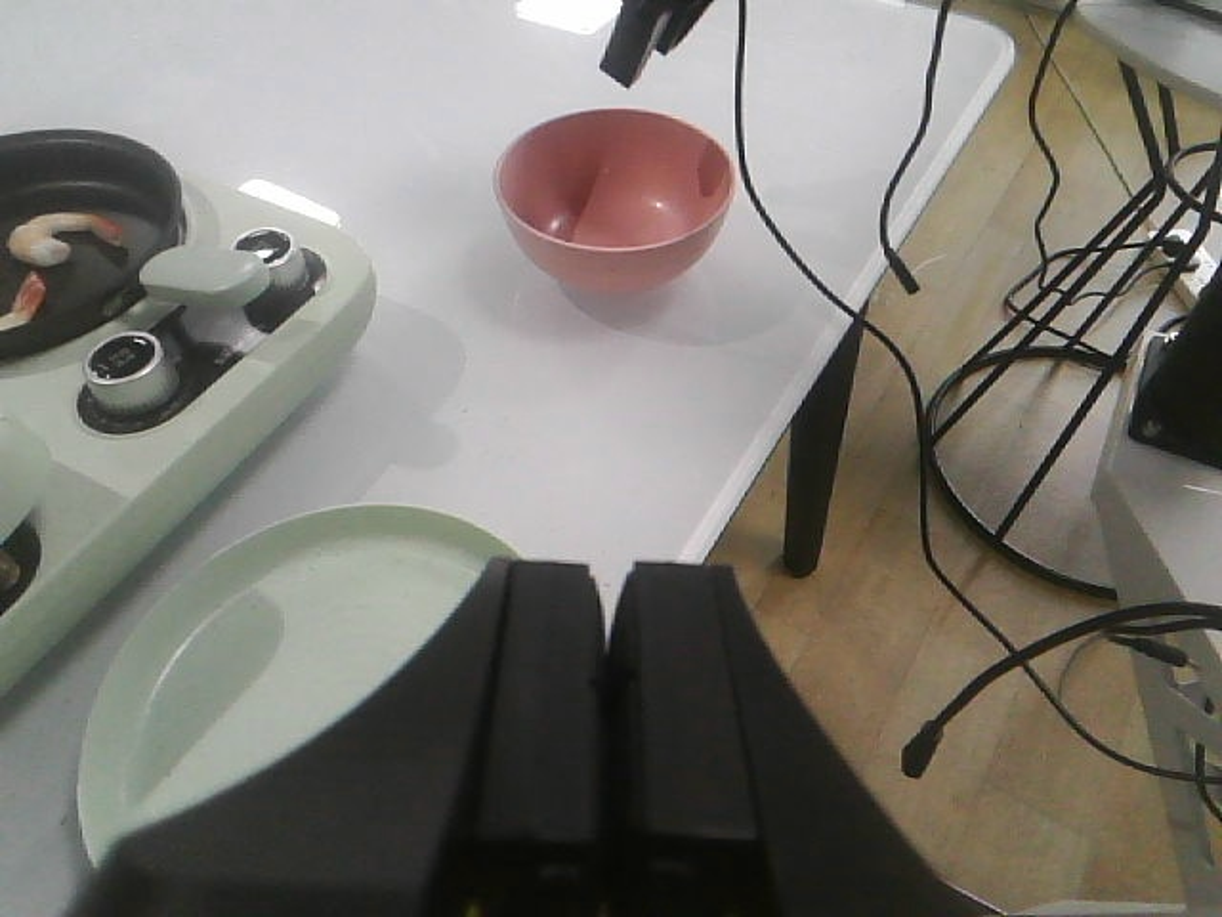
> Measure the width of the pink bowl at 613,195 from the image. (Unit: cm) Tell me briefly.
Maybe 13.0 centimeters.
